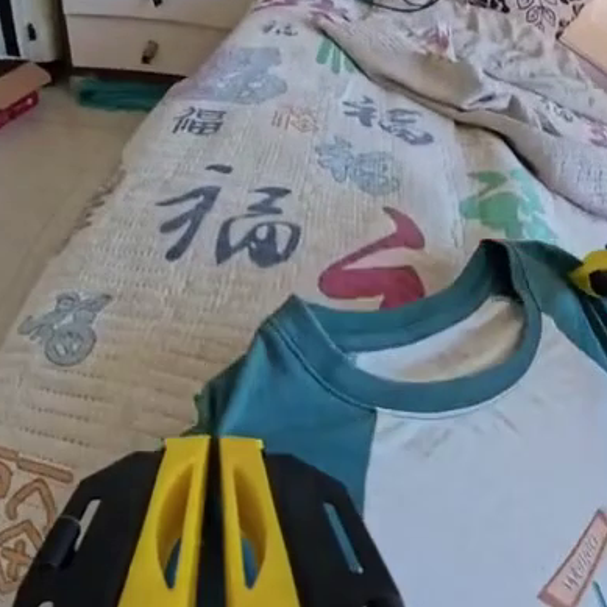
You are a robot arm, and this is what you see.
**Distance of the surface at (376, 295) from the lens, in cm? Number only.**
32.3

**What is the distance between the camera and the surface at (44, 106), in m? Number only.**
1.121

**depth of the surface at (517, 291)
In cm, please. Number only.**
35.8

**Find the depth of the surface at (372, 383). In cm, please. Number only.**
26.5

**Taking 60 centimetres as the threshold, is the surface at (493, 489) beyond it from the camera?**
no

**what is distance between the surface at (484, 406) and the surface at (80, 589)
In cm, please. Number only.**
28.1

